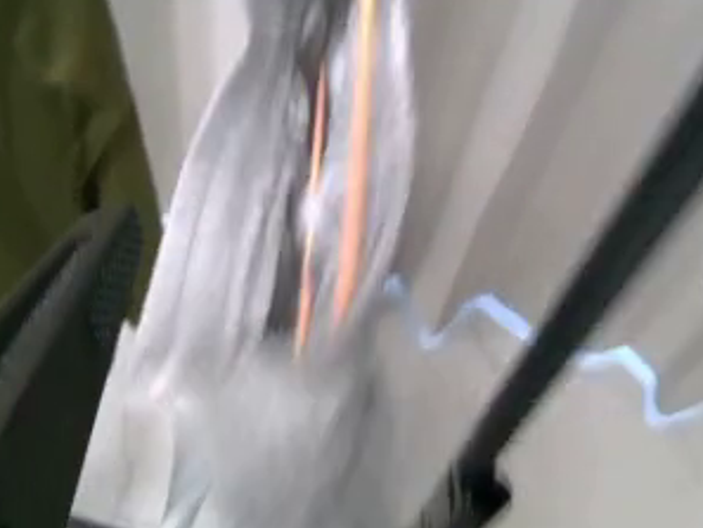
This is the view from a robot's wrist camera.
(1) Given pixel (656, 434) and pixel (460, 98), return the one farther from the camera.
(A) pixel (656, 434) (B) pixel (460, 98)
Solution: (A)
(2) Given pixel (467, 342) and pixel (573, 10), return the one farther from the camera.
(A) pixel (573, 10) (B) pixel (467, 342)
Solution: (B)
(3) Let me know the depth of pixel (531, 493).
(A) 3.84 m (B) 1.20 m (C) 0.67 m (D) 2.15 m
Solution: (B)
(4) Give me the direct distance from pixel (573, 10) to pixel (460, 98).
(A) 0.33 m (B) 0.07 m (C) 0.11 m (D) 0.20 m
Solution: (D)
